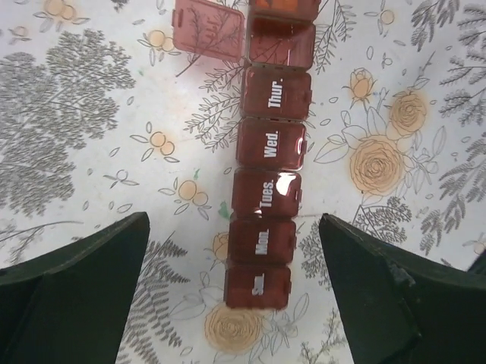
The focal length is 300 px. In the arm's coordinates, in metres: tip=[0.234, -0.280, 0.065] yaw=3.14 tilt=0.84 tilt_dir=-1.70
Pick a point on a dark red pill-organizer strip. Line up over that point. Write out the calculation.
Dark red pill-organizer strip: at (208, 28)
Spot straight below the gripper: (228, 213)
Error right in the picture ~ -0.012 m
Error up in the picture ~ 0.098 m
Picture right, in the arm's axes = (cos(yaw), sin(yaw)) = (cos(3.14), sin(3.14)) = (-1.000, 0.002)
Picture up, in the arm's axes = (-sin(yaw), cos(yaw)) = (-0.002, -1.000)
Move = error right * picture right + error up * picture up = -0.012 * (-1.000, 0.002) + 0.098 * (-0.002, -1.000) = (0.012, -0.098) m
Target = tip + move = (0.234, -0.280) + (0.012, -0.098) = (0.246, -0.378) m
Length of the move = sqrt(0.012**2 + (-0.098)**2) = 0.099 m
Lined up to begin with (within 0.02 m)? 0.099 >= 0.02, so no
